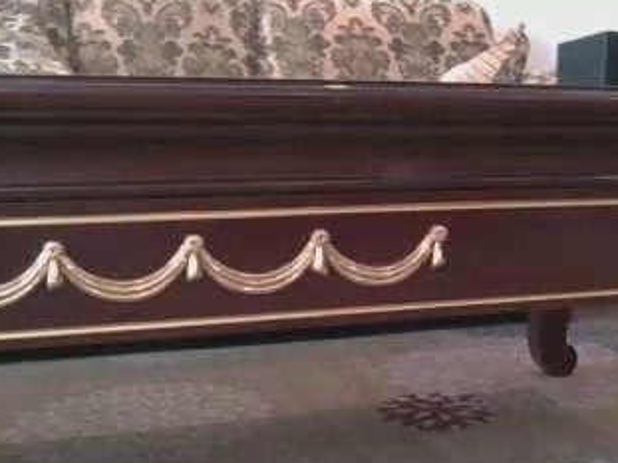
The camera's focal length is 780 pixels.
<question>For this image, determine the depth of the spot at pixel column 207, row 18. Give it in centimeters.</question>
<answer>239.9 centimeters.</answer>
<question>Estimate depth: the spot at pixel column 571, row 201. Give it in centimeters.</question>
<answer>72.4 centimeters.</answer>
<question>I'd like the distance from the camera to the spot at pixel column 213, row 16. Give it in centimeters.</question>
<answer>240.3 centimeters.</answer>
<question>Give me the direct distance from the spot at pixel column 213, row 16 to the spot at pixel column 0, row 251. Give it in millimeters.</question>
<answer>1879 millimeters.</answer>
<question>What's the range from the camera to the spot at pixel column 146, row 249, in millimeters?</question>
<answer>656 millimeters.</answer>
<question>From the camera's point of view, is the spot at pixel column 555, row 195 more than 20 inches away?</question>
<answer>Yes.</answer>
